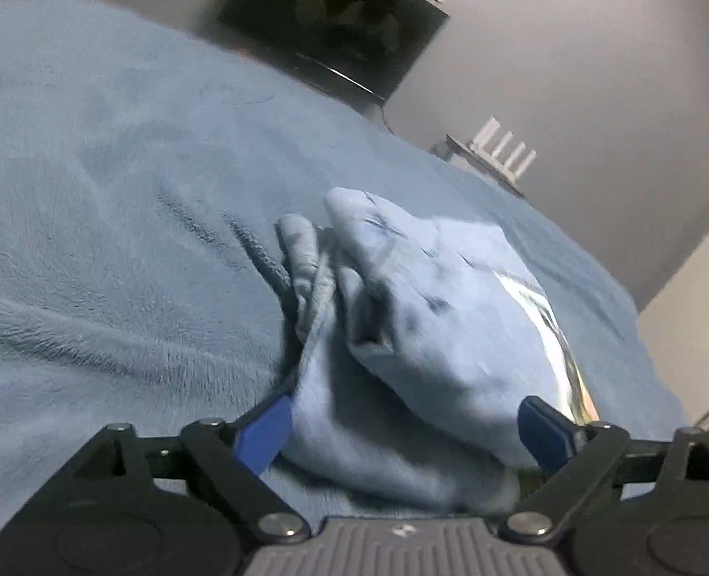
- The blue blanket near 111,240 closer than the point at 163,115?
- yes
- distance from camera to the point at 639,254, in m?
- around 2.245m
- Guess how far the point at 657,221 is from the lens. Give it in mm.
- around 2129mm
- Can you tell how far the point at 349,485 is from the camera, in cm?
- around 19.6cm
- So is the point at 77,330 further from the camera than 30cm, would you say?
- no
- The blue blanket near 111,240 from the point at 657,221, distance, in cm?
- around 282.4cm
